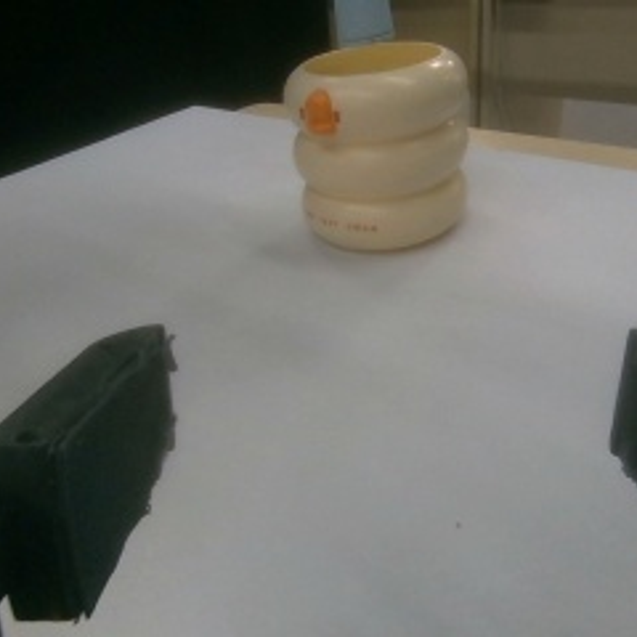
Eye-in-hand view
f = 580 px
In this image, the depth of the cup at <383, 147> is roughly 0.303 meters.
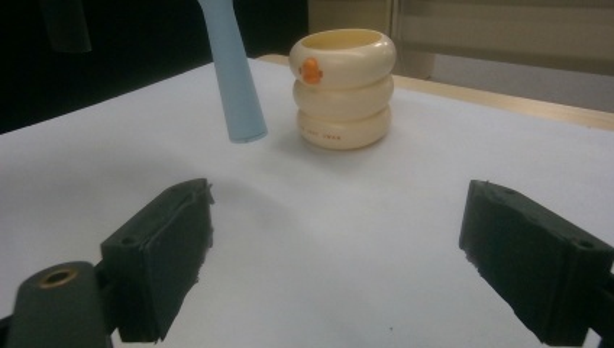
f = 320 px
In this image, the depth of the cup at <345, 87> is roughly 0.282 meters.
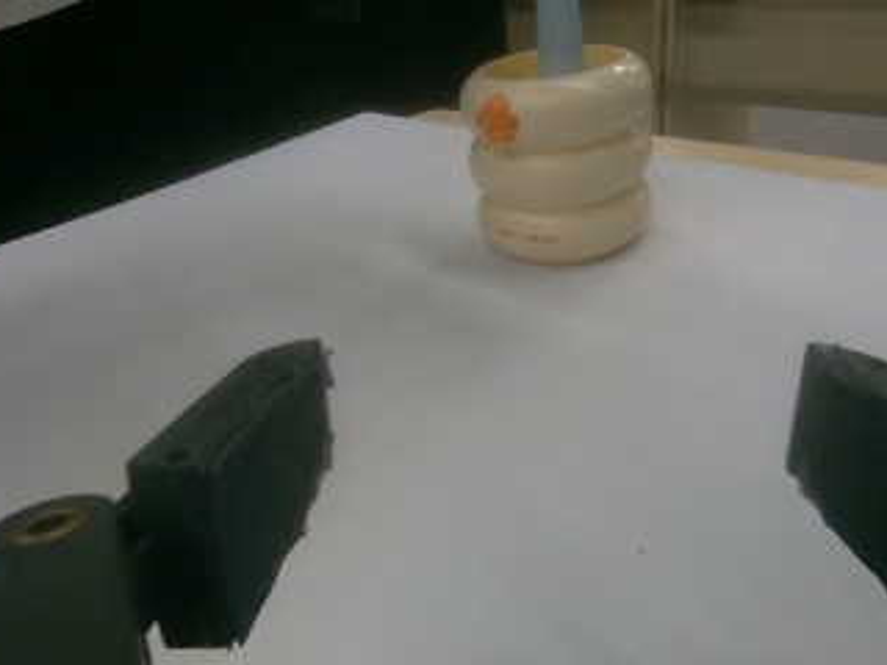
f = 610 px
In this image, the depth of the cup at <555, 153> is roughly 0.303 meters.
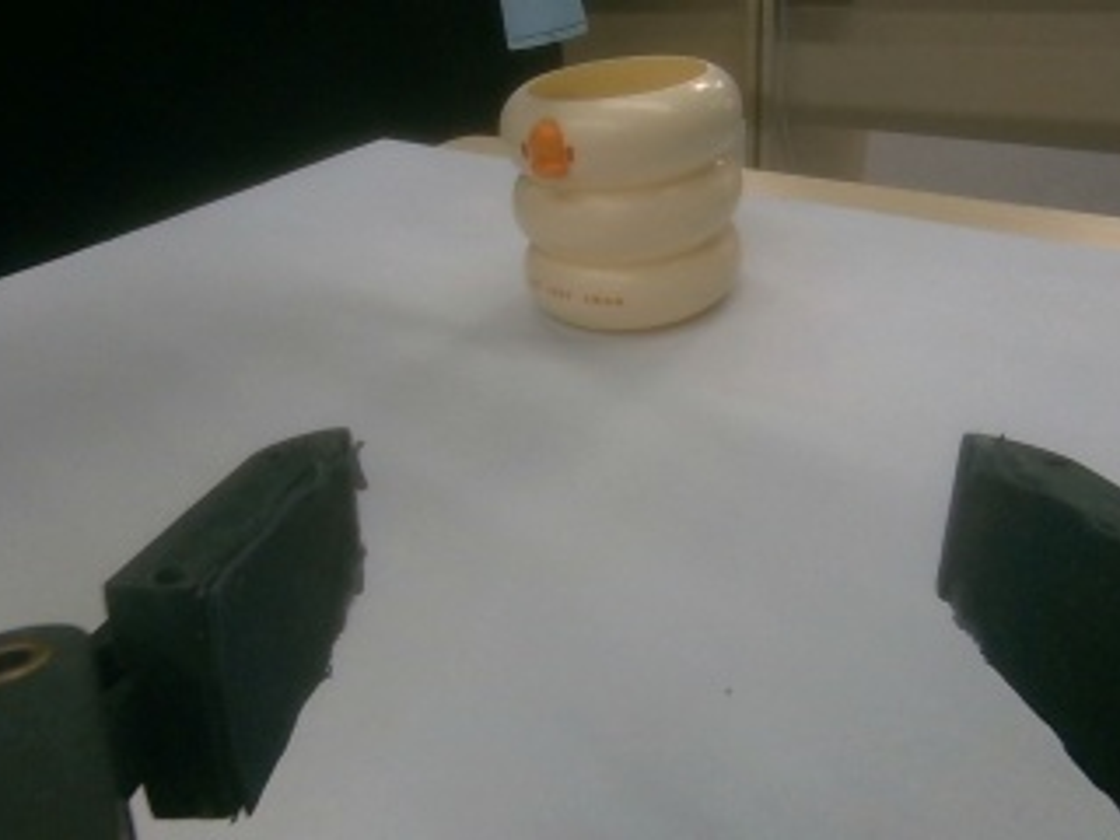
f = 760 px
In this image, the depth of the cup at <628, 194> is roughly 0.304 meters.
